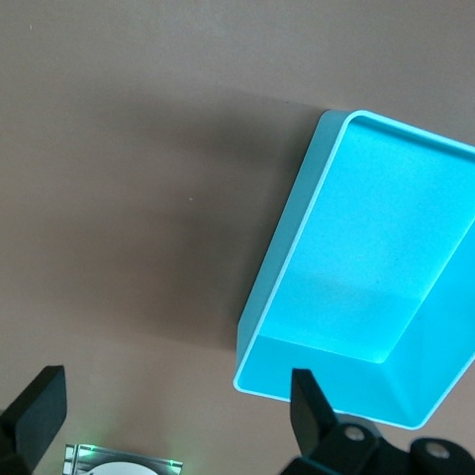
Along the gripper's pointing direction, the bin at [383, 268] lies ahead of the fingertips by 0.31 metres.
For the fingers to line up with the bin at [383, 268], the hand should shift 0.23 metres right.
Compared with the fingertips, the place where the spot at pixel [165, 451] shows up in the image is lower.
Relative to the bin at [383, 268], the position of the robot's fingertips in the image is lower.
